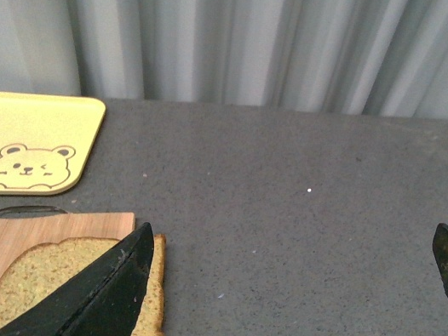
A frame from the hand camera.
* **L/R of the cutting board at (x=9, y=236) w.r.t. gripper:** left
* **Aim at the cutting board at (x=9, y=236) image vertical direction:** down
